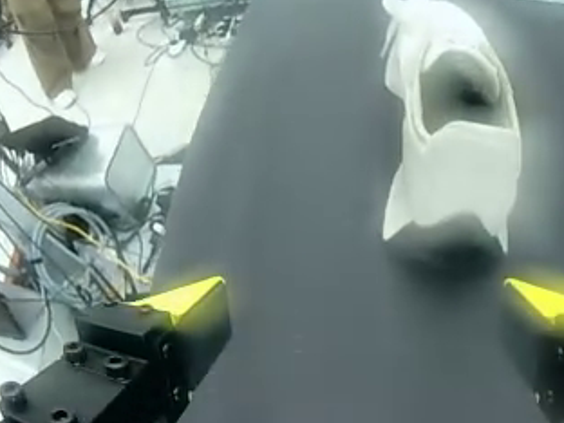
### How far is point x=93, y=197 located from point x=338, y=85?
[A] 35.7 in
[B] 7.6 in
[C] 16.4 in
A

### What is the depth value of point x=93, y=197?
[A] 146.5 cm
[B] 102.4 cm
B

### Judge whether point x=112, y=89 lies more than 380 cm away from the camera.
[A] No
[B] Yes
A

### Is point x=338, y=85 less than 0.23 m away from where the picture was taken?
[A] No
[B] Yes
A

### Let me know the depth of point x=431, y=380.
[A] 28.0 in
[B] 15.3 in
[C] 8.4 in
C

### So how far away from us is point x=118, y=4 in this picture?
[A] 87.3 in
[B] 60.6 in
A

